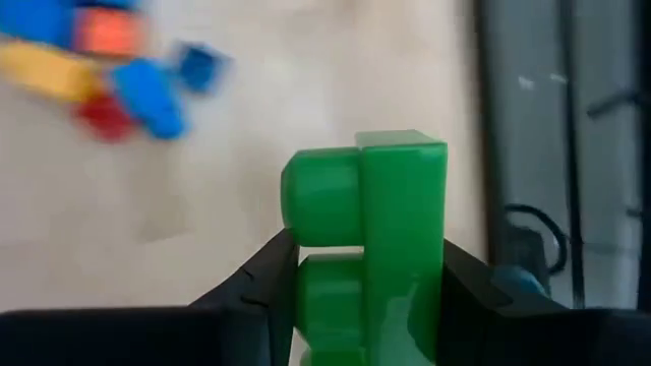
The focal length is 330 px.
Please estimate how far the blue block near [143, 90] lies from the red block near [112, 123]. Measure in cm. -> 3.8 cm
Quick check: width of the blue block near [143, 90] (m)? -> 0.036 m
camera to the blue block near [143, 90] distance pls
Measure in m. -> 0.252 m
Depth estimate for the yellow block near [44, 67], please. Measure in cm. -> 23.6 cm
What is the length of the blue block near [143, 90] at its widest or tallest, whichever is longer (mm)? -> 62 mm
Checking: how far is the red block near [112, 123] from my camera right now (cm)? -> 25.9 cm
